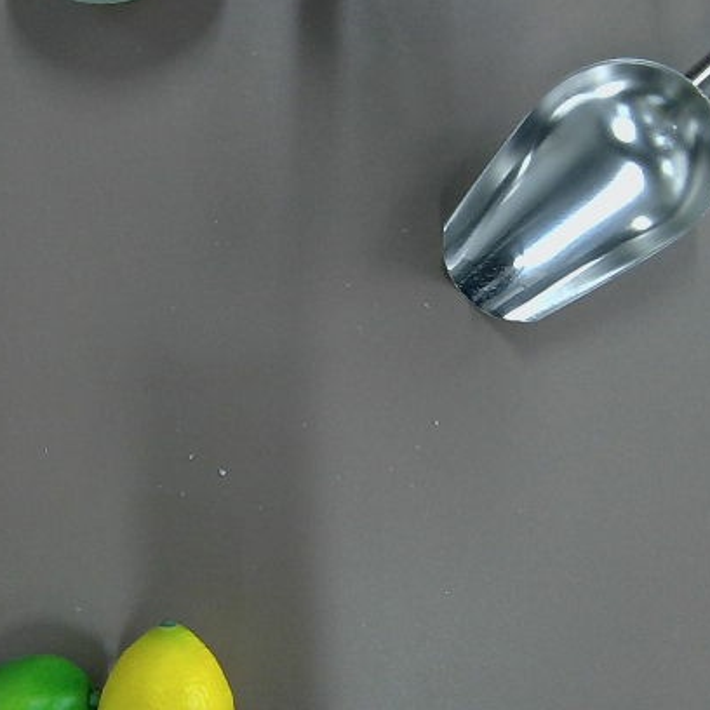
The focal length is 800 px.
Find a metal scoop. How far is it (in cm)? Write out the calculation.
Location: (609, 171)
Edges: (613, 59), (705, 209)
Size in the image = √((705 - 613)² + (209 - 59)²) = 176 px
Physical size ≈ 8.9 cm
Distance = focal length · physical size / size in the image = 800 · 8.9 / 176 = 40.5 cm
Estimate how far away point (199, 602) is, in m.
0.43
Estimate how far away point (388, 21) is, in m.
0.47
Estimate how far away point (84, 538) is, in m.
0.44
